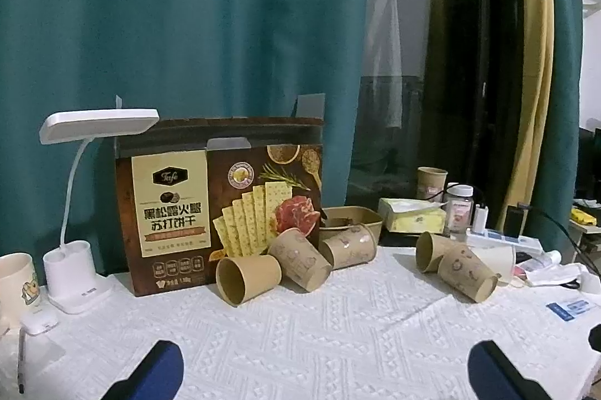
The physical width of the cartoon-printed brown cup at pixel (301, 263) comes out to 6 centimetres.
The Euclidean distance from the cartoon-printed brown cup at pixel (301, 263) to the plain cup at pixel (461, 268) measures 25 centimetres.
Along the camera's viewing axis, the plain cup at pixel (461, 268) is 52 centimetres out.
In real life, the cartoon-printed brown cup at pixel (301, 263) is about 10 centimetres long.
